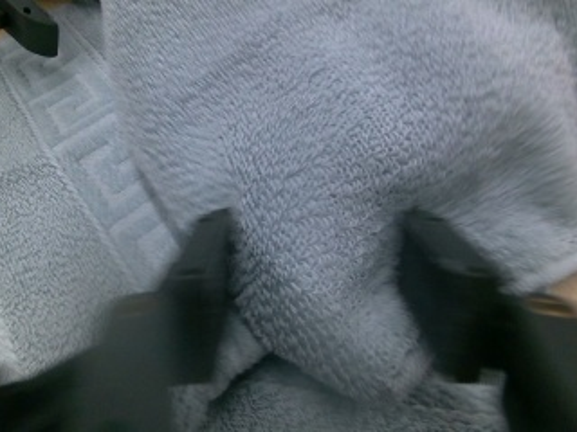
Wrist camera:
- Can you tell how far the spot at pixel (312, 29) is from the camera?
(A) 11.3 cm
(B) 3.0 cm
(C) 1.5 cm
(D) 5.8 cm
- (A) 11.3 cm
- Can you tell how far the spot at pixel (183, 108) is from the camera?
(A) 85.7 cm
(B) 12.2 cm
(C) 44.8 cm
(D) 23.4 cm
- (B) 12.2 cm
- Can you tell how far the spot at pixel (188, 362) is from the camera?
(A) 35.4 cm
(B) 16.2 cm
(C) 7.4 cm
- (C) 7.4 cm
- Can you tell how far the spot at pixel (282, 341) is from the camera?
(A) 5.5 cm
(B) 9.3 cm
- (B) 9.3 cm
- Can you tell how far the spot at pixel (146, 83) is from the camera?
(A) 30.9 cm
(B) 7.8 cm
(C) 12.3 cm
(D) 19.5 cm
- (C) 12.3 cm
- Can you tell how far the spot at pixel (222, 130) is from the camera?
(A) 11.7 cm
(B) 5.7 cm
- (A) 11.7 cm
